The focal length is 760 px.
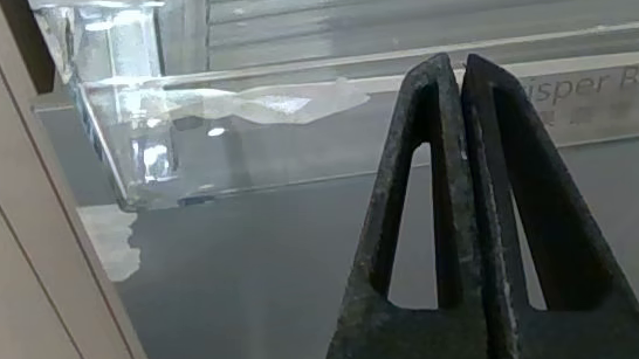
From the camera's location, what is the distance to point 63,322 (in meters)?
0.865

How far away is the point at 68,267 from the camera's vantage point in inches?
31.67

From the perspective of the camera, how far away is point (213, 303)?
712mm

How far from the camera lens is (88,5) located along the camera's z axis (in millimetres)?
273

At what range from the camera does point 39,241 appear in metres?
0.772
